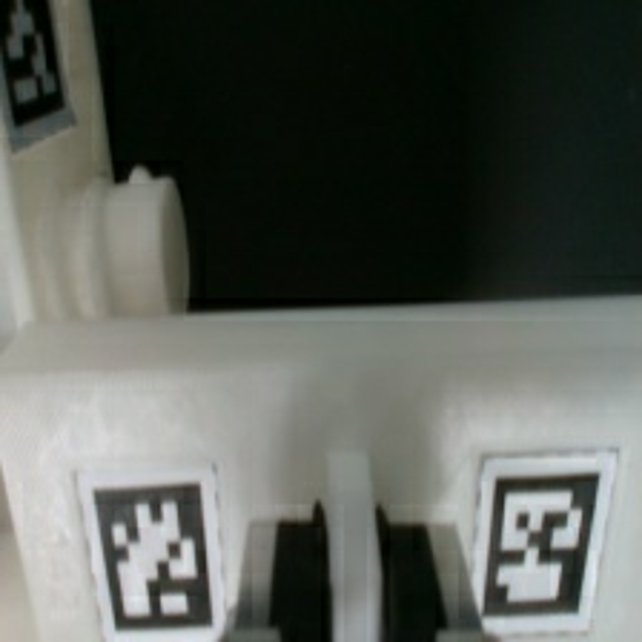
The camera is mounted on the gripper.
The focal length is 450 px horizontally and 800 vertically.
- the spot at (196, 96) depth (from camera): 13 centimeters
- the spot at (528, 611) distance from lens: 9 centimeters
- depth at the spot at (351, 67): 13 centimeters
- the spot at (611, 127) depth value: 13 centimeters
